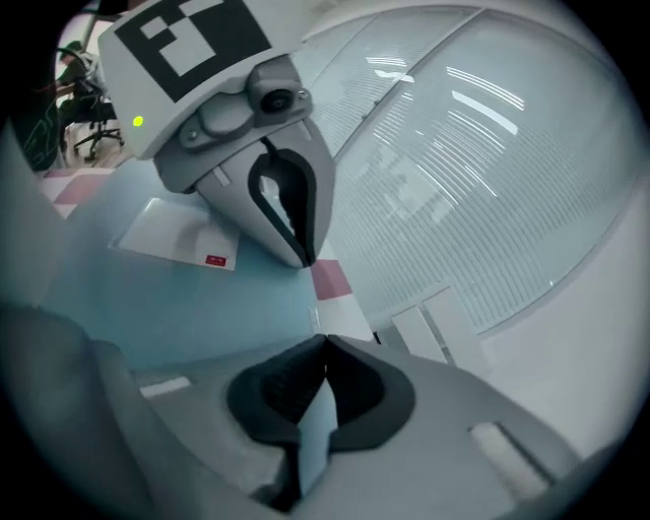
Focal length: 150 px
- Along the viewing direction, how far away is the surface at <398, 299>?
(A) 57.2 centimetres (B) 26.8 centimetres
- A
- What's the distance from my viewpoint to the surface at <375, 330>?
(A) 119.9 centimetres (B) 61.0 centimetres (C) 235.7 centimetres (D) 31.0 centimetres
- B
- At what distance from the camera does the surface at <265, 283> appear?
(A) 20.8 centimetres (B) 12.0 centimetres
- B
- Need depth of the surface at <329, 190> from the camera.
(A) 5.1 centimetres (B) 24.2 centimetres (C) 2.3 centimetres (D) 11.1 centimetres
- D
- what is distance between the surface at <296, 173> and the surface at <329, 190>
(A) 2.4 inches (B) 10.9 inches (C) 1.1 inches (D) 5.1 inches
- C
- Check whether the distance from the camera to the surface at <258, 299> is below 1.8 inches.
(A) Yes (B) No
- B
